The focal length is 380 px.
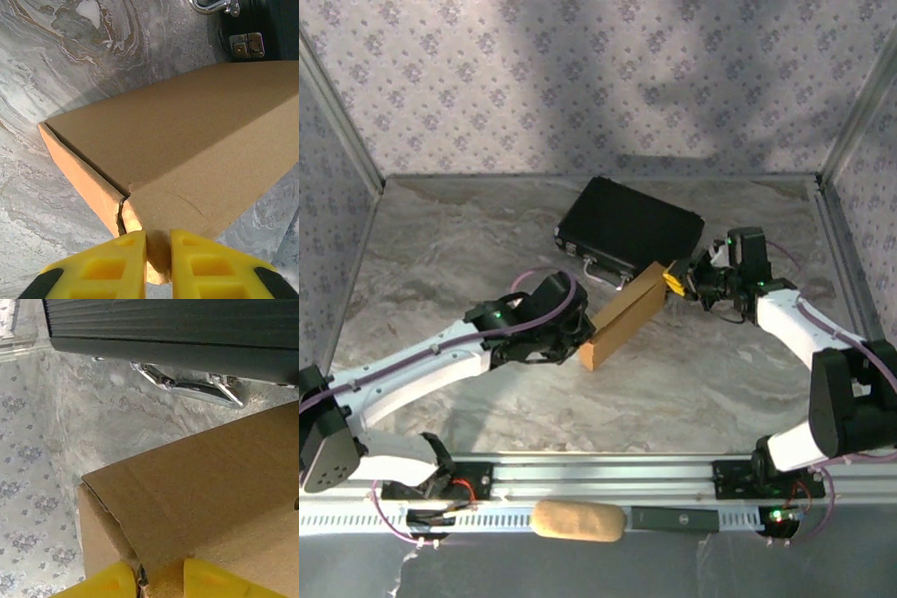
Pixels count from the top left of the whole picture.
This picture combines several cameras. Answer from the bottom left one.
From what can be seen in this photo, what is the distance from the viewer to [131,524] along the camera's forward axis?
0.092m

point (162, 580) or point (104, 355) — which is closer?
point (162, 580)

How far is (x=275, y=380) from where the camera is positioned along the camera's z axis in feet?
0.445

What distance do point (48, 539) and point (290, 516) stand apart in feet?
2.463

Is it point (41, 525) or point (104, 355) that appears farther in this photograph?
point (41, 525)

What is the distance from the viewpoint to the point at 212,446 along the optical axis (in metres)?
0.117

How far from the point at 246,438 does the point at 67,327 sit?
220 mm

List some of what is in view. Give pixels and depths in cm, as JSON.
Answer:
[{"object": "paper box", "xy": [262, 497], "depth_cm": 10.1}]

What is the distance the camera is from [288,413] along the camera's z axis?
135mm

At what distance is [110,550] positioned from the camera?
93 mm

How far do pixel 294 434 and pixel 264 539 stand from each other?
41 millimetres

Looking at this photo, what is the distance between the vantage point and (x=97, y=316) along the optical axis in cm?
24.4

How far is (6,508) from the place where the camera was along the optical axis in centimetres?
77.5

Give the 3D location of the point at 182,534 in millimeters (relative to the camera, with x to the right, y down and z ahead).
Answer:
(8, 21, 90)

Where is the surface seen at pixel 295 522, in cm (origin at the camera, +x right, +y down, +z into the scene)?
(4.2, 2.1, 10.6)

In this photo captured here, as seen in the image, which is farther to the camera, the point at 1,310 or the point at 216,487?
the point at 1,310

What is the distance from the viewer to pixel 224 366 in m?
0.157

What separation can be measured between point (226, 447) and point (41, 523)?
0.737 meters
